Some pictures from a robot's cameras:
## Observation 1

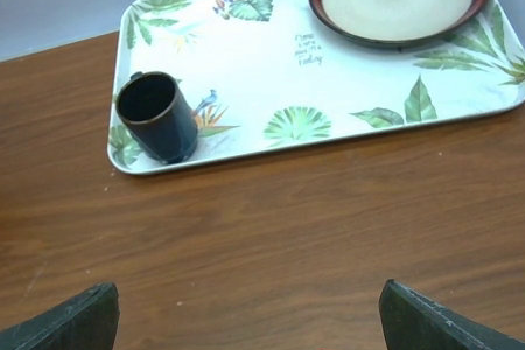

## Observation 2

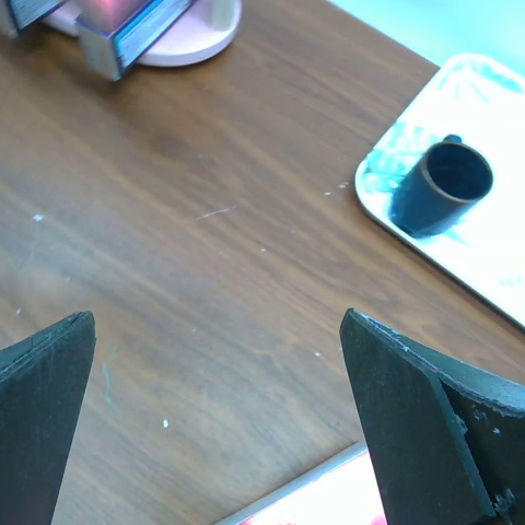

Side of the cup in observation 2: right.
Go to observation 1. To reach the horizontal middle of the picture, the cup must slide right.
